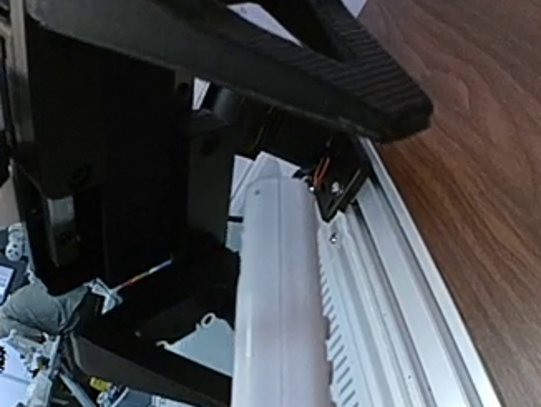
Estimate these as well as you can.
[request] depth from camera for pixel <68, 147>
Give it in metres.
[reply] about 0.13 metres
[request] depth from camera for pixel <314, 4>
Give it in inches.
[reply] about 4 inches
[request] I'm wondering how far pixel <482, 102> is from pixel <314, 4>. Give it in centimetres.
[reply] about 30 centimetres
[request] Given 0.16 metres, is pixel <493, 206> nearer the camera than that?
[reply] no
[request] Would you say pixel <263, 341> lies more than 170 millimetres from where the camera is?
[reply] no
